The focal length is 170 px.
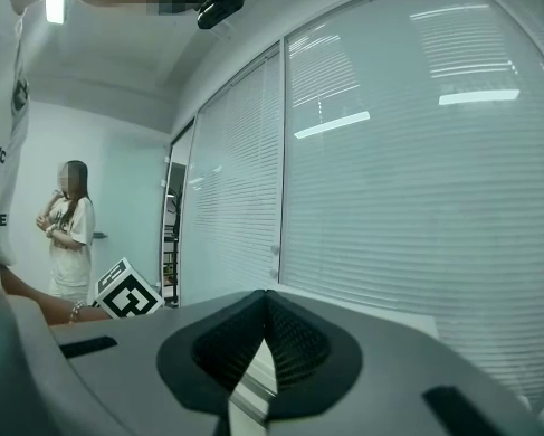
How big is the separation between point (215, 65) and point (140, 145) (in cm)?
127.8

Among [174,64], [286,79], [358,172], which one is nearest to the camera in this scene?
[358,172]

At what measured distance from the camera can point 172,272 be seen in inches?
74.45

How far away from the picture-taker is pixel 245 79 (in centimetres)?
88.7

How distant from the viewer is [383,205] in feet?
1.311

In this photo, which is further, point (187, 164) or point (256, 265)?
point (187, 164)

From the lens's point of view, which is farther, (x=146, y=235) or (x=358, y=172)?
(x=146, y=235)

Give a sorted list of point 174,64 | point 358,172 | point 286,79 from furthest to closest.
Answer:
1. point 174,64
2. point 286,79
3. point 358,172

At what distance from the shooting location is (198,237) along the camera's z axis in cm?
106.2

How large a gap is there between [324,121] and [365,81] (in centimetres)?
19.7

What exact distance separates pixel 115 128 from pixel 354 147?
8.002 feet

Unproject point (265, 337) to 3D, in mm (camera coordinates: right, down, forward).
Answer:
(-4, 79, 99)

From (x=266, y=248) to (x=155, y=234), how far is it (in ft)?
5.675

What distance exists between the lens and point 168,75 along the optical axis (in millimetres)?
1658

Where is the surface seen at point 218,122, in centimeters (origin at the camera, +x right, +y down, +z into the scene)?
(-36.7, -66.0, 103.2)

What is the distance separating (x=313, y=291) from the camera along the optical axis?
0.516 m

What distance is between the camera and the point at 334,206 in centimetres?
49.3

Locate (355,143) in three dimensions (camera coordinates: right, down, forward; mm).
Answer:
(252, -219, 451)

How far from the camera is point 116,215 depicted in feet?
4.723

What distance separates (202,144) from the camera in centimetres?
115.8

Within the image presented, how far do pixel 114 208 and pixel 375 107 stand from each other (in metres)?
2.285

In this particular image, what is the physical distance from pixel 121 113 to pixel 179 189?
125.4cm

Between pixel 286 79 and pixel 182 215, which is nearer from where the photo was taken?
pixel 286 79
